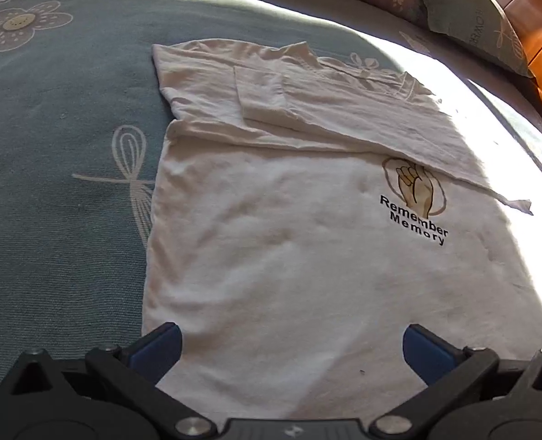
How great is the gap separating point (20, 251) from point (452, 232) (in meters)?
0.354

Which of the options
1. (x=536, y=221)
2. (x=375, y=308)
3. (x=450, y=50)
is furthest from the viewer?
(x=450, y=50)

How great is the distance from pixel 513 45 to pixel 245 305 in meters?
1.136

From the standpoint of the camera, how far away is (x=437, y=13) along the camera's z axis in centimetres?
74.3

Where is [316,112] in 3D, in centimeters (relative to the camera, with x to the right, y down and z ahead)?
(4.6, -11.2, 34.0)

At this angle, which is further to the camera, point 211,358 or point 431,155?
point 431,155

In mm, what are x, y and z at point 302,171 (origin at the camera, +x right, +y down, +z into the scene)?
(26, -40, 279)

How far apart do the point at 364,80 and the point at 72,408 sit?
0.467 meters

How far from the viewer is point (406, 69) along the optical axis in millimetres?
516

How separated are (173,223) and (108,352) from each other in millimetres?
131

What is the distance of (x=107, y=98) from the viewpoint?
0.863ft

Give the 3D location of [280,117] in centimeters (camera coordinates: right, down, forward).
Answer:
(0.8, -9.4, 30.4)

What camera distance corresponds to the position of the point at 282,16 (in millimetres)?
494

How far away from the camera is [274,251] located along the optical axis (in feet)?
0.737

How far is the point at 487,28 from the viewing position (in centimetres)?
73.0

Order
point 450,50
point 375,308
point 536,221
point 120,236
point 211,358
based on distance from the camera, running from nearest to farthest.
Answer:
point 211,358
point 120,236
point 375,308
point 536,221
point 450,50

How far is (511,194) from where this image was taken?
38.1 centimetres

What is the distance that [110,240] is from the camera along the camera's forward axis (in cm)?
19.3

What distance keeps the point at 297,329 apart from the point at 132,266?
0.105 m

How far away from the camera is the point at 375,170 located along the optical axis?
12.28 inches

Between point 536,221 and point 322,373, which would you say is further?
point 536,221

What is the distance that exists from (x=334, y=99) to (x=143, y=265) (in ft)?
0.919

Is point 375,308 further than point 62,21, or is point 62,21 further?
point 62,21
